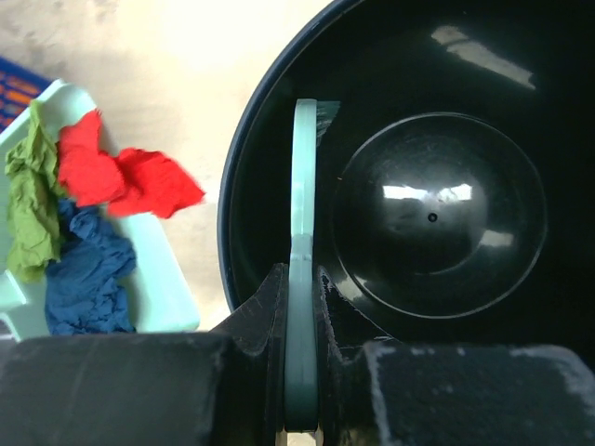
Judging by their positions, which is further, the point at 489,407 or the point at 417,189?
the point at 417,189

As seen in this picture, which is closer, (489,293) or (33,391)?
(33,391)

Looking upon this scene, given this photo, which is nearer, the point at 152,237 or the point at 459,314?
the point at 152,237

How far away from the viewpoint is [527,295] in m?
0.213

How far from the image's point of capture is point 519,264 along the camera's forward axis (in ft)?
0.725

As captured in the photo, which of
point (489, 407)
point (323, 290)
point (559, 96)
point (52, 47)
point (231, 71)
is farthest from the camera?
point (52, 47)

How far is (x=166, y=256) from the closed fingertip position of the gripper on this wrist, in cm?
8.6

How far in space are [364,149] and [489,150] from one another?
75mm

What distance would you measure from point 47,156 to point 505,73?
0.245 m

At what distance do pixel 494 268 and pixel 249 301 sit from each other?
0.180 m

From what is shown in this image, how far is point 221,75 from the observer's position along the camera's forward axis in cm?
43.9

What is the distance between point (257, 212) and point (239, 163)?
0.031 metres

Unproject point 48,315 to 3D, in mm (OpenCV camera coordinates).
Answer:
(-157, 53, 222)

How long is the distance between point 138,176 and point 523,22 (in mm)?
199

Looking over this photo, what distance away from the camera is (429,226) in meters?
0.232

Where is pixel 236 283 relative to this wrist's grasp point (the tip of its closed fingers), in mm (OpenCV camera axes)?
(-29, 7, 15)

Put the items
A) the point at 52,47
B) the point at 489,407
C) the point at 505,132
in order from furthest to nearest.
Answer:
the point at 52,47 → the point at 505,132 → the point at 489,407

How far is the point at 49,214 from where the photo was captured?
0.199 meters

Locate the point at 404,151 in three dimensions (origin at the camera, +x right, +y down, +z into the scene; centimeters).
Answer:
(6.3, -4.8, 22.9)

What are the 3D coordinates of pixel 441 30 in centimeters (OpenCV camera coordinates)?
(6.5, -9.5, 17.3)

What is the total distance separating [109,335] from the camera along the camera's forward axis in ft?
0.115

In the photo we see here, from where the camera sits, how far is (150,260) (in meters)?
0.201

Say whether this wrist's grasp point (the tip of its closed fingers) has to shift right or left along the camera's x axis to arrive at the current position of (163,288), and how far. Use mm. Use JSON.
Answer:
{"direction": "left", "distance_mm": 76}

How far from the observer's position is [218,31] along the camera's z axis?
0.437 m

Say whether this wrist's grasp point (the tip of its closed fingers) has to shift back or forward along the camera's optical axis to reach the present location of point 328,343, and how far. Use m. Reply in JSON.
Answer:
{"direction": "back", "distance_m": 0.072}

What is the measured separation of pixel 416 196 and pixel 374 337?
166mm

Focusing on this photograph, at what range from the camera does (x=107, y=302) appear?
8.20 inches
